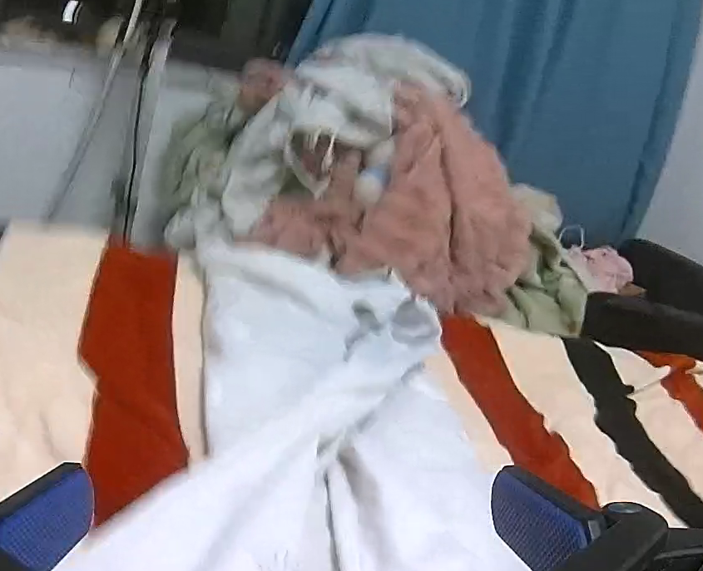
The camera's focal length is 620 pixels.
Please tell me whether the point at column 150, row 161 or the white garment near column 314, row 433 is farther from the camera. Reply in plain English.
The point at column 150, row 161 sits farther back.

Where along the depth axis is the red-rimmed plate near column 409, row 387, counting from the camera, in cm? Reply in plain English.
I can't answer that: there isn't a red-rimmed plate in the photo.

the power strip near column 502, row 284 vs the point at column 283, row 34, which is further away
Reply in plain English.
I can't see the power strip here.

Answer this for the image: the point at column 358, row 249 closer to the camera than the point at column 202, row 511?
no

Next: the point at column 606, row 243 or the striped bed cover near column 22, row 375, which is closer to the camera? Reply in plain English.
Should be the striped bed cover near column 22, row 375.

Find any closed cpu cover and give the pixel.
This photo doesn't show any closed cpu cover.

